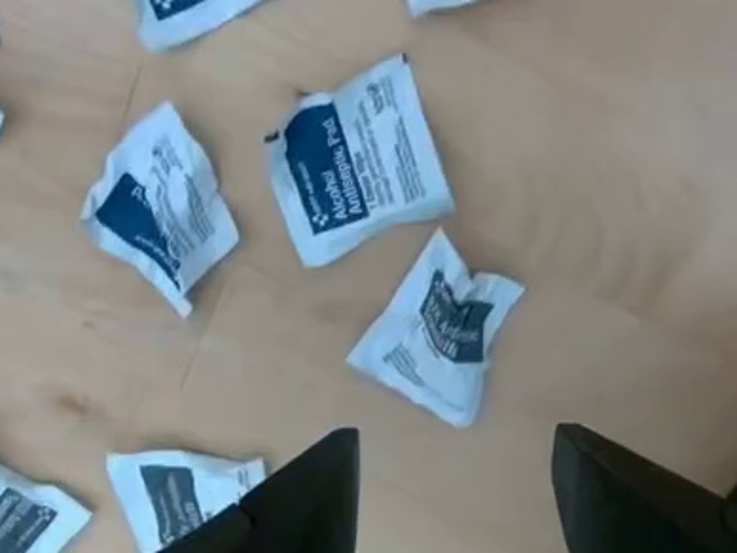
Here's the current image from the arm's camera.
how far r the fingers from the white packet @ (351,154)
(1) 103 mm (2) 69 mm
1
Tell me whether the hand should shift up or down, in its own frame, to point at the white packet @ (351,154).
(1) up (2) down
1
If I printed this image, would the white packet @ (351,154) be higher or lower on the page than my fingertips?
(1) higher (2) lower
1
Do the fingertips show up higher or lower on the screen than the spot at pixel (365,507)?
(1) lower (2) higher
2
